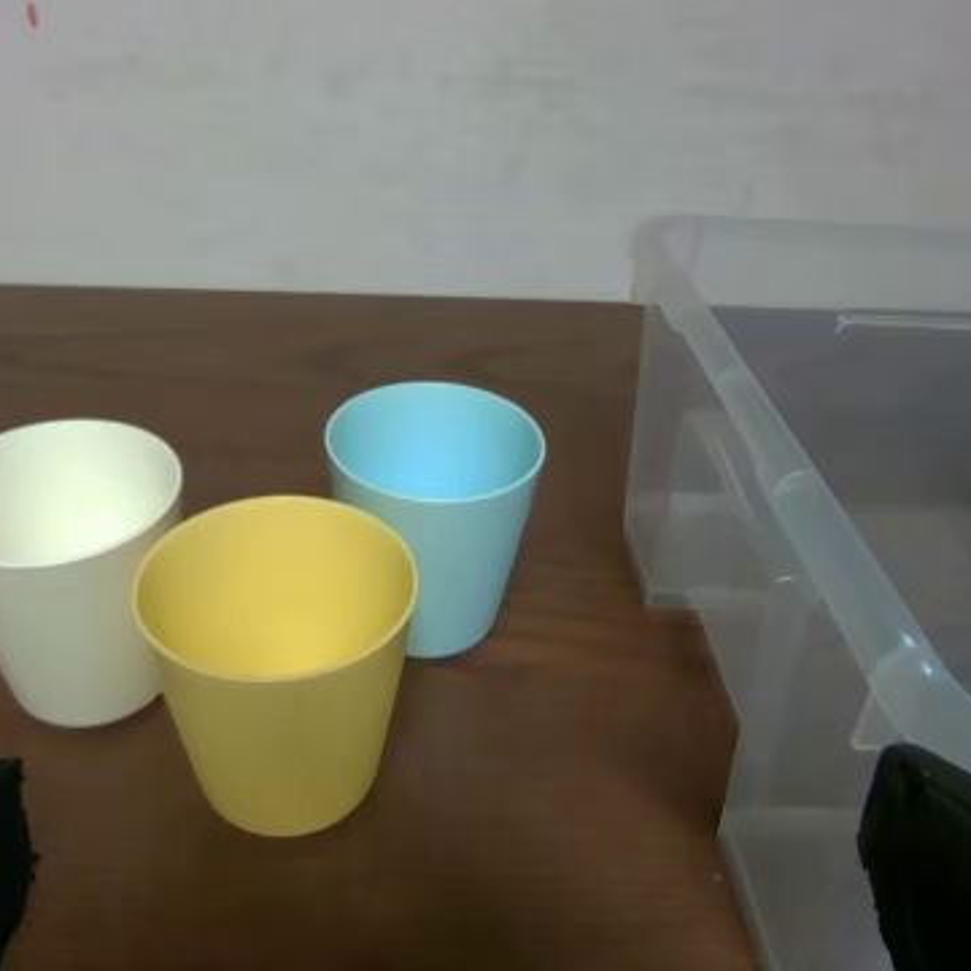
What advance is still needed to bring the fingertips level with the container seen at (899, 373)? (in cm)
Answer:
28.8 centimeters along the approach axis.
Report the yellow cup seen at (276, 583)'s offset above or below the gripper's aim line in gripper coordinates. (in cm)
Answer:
In the gripper's frame, the vertical correction needed to align with the yellow cup seen at (276, 583) is 7.8 centimeters down.
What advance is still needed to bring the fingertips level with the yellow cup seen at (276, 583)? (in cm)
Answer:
16.6 centimeters along the approach axis.
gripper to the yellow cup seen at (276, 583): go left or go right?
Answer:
Should be left.
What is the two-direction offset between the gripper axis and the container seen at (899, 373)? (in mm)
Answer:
The in-plane displacement from the gripper axis to the container seen at (899, 373) amounts to 202 millimeters to the right and 49 millimeters down.
